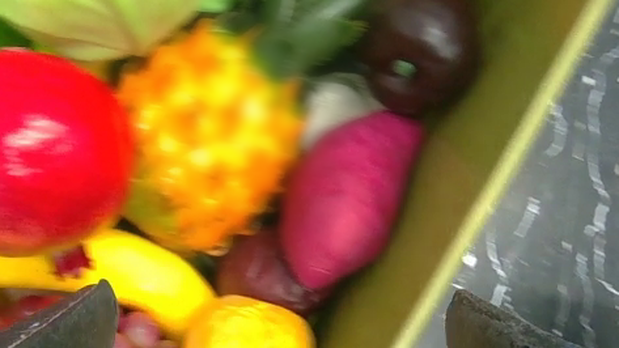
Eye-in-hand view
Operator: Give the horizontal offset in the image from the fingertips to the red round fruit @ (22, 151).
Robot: Left by 8 cm
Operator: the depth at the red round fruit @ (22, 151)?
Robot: Approximately 17 cm
